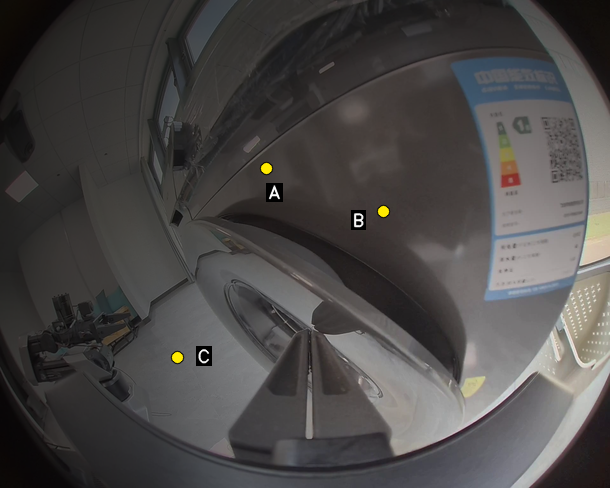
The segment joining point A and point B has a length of 77 mm.
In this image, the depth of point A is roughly 102 mm.
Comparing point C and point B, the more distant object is point C.
